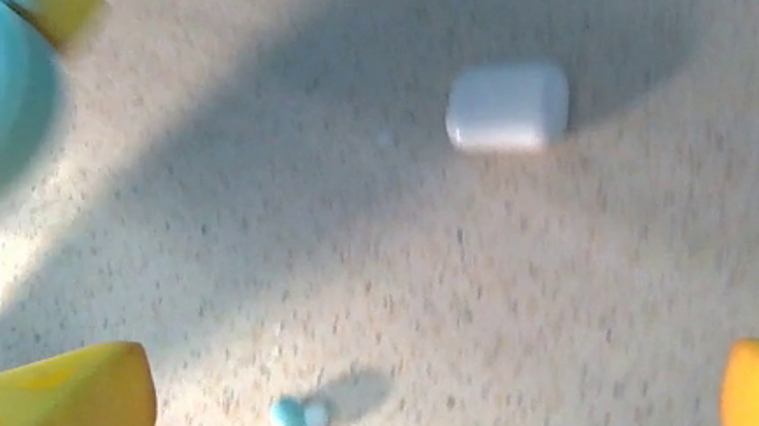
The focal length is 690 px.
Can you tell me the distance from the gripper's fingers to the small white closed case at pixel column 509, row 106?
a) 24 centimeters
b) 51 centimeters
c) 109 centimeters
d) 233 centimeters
a)
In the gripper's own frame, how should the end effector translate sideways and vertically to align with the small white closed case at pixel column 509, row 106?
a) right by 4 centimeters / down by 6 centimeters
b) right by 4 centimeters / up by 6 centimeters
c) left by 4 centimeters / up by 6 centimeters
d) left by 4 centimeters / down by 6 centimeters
a)
